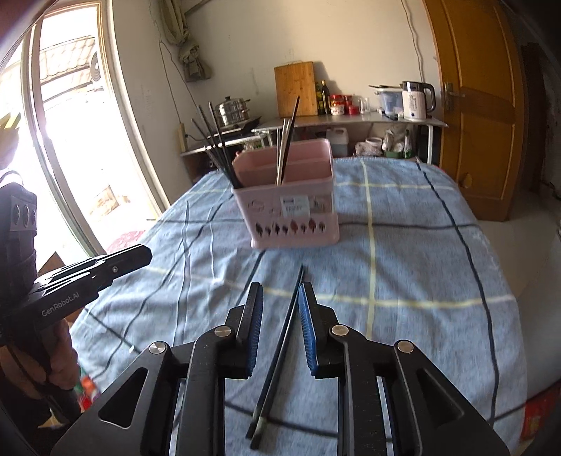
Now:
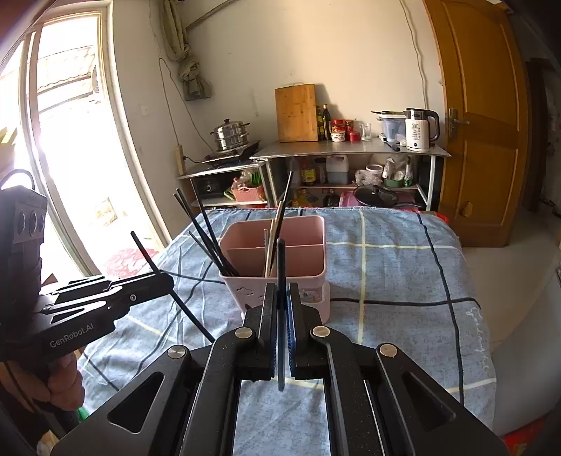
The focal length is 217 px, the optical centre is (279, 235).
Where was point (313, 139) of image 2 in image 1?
[313, 113]
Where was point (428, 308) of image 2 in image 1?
[435, 231]
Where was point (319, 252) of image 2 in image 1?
[326, 165]
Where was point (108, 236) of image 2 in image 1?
[110, 223]
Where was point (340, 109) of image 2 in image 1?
[338, 85]
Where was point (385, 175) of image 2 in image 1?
[384, 147]
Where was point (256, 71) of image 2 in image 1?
[256, 51]
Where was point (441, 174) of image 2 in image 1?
[439, 146]
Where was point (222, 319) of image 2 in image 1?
[231, 248]
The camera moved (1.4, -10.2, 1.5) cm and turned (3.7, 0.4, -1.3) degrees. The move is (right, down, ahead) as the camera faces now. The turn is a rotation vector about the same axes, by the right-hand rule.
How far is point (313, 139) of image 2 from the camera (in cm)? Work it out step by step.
Match in image 1: (313, 113)
Lens distortion: too large to triangulate
Depth: about 143.2 cm
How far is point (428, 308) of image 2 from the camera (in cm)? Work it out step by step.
Match in image 1: (435, 231)
Lens distortion: too large to triangulate
Depth: about 27.6 cm
